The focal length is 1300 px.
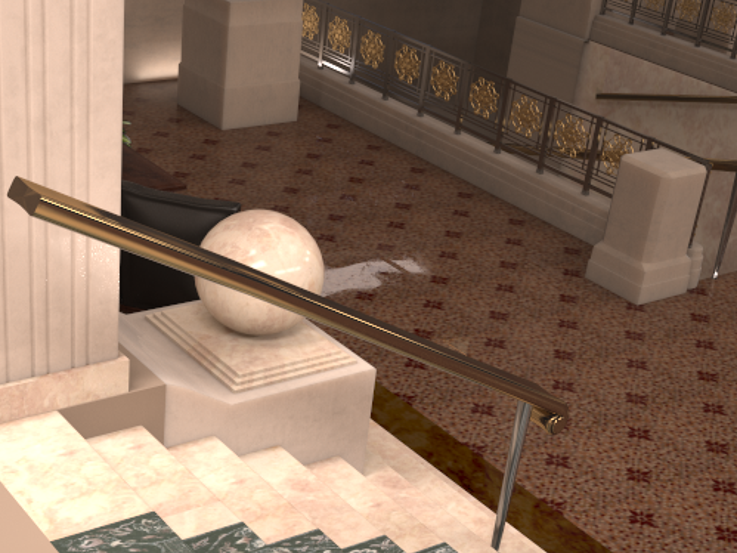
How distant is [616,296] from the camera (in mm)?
8061

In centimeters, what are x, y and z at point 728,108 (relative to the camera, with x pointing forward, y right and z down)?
(1292, 344, -158)

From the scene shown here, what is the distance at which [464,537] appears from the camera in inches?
196

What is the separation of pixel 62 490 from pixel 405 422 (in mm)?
2780

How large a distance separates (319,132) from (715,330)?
3852 mm

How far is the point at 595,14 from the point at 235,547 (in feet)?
36.9

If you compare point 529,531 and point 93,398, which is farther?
point 529,531

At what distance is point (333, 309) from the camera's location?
3919 millimetres

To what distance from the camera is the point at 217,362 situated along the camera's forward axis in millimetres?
4905

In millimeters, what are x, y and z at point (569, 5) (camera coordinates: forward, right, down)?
(14327, 2116, -2839)

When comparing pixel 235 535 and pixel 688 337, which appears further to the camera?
pixel 688 337

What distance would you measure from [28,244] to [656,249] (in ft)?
15.7

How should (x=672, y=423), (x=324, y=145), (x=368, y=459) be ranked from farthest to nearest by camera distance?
(x=324, y=145)
(x=672, y=423)
(x=368, y=459)

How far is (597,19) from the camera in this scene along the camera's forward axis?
1414 cm

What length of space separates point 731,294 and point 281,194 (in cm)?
304

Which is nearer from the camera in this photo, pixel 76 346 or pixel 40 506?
pixel 40 506

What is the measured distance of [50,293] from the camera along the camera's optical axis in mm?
4074

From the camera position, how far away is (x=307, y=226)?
855cm

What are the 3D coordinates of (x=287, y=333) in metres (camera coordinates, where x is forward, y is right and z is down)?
(5.16, -0.32, 0.23)

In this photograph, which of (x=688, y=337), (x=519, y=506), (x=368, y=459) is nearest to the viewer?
(x=368, y=459)

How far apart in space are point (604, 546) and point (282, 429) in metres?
1.61

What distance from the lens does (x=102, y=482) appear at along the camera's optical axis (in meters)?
3.86

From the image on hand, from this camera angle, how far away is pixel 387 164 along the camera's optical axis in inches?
388
